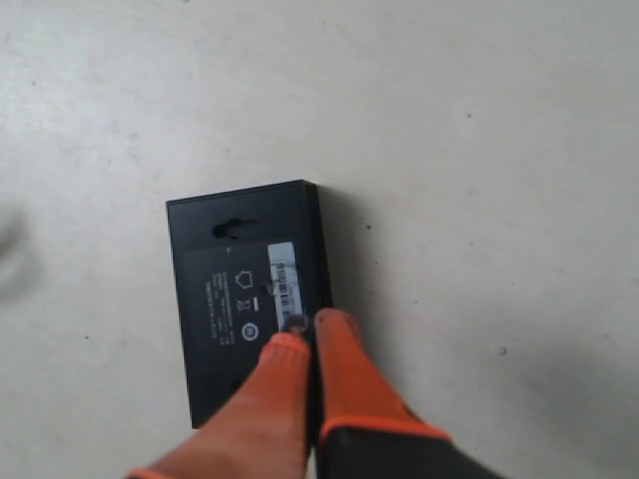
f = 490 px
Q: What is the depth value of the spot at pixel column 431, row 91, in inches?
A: 7.1 inches
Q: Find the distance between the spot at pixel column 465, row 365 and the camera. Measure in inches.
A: 7.0 inches
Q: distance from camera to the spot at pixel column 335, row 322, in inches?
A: 4.4 inches
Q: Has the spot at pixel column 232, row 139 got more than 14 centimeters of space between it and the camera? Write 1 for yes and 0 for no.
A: 1
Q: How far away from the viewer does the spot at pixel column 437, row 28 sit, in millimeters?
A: 181 millimeters
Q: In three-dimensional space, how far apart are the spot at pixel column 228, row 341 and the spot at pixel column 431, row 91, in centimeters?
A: 11.6 centimeters
